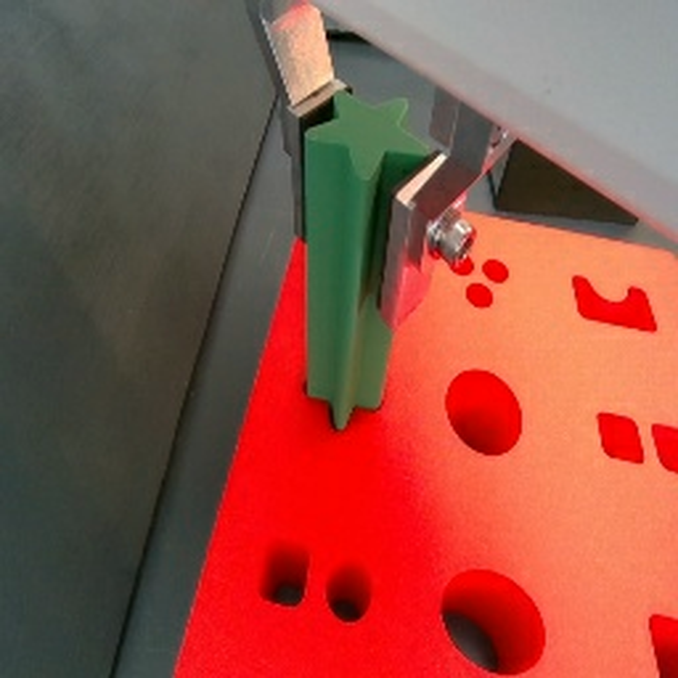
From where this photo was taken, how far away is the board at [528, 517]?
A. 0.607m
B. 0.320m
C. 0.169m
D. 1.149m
C
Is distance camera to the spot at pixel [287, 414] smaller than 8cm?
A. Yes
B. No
B
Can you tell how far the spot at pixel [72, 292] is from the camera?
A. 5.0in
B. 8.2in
B
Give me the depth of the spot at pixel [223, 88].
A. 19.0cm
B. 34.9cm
B
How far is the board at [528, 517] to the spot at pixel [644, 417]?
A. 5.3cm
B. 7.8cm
B
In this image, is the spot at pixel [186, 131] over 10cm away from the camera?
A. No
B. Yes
B
